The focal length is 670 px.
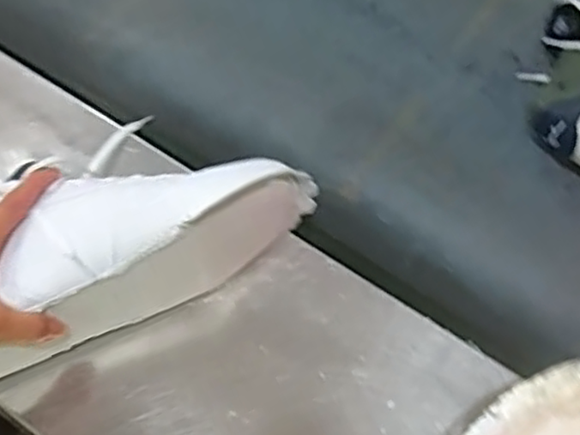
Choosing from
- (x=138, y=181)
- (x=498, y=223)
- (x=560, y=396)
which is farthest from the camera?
(x=498, y=223)

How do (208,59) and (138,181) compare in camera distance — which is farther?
(208,59)

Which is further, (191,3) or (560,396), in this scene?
(191,3)

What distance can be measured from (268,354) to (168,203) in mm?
142

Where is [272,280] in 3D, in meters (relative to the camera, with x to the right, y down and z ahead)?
(-0.014, 0.051, 0.547)

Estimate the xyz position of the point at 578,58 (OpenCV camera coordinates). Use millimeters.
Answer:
(275, -151, 637)

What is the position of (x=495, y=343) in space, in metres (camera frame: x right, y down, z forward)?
(0.171, 0.105, 0.555)

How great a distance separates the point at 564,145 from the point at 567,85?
61 mm

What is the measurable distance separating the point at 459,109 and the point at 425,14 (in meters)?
0.131

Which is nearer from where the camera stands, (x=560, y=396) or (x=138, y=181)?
(x=560, y=396)

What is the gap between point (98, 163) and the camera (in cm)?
59.6

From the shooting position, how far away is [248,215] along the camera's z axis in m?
0.515

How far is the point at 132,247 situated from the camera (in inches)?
18.29

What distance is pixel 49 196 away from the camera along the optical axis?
1.597 feet

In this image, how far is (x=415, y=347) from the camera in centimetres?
51.2

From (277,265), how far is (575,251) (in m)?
0.271

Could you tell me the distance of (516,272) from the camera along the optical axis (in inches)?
23.31

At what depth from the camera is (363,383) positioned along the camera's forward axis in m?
0.501

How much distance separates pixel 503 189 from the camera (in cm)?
63.4

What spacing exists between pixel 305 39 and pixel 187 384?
0.384m

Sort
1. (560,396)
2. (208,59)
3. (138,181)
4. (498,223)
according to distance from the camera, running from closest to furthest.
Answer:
(560,396) → (138,181) → (498,223) → (208,59)

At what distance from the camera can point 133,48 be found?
2.344 feet

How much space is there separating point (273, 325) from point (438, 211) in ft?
0.646
